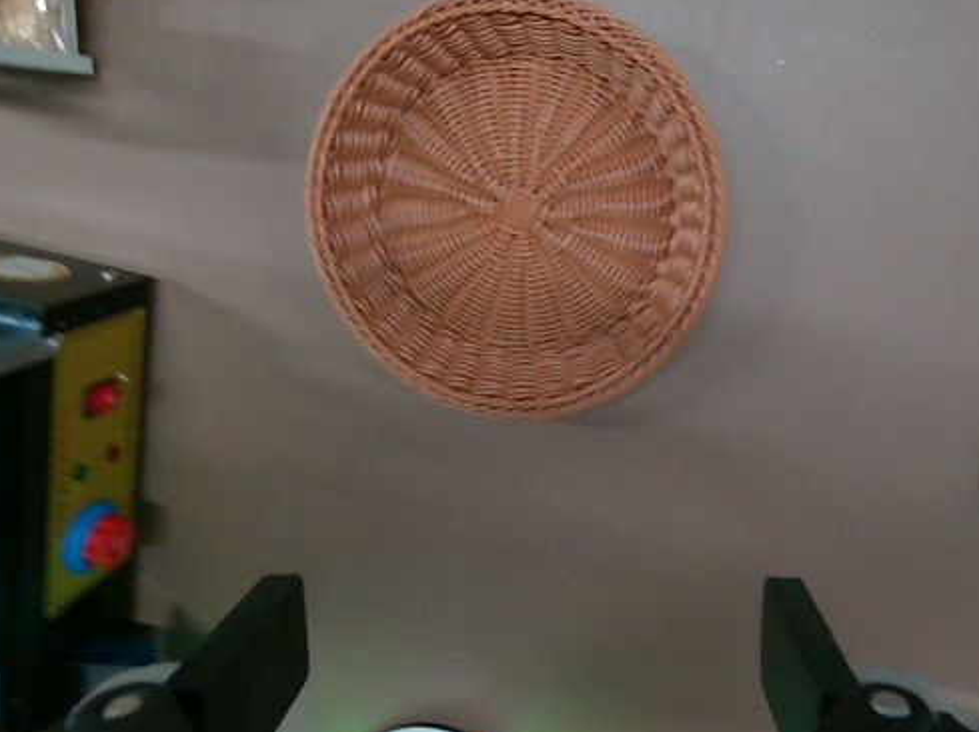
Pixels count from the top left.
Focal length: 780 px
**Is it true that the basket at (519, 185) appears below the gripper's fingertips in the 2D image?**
no

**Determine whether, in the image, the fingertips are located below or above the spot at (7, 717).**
above

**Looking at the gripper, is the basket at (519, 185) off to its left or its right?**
left

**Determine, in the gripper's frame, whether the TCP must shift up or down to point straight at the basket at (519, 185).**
up

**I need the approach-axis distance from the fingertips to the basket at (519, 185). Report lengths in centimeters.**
42.9

